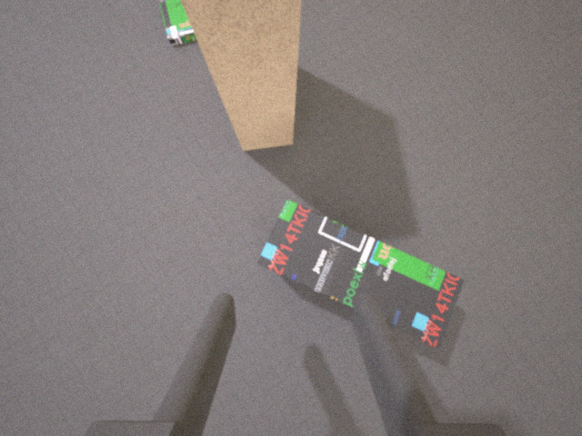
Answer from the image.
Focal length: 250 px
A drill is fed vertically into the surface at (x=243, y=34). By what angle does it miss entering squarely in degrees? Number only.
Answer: 90
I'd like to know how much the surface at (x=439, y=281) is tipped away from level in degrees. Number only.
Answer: 0
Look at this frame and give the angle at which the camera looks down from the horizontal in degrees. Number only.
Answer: 82
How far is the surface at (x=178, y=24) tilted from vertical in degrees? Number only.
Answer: 90
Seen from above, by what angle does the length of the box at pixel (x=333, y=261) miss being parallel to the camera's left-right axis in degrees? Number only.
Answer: 25
